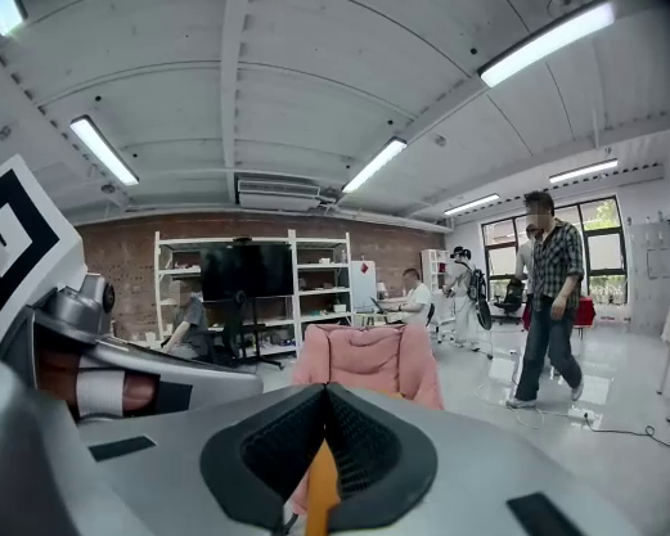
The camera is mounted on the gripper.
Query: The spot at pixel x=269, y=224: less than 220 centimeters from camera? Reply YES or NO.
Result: NO
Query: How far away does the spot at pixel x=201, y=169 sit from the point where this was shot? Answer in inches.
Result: 80.6
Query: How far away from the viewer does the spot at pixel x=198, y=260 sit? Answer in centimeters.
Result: 284.2
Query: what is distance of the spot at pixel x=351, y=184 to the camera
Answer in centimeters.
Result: 266.6
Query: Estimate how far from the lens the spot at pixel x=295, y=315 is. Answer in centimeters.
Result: 282.8
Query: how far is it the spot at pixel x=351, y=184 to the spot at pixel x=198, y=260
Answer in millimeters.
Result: 2697
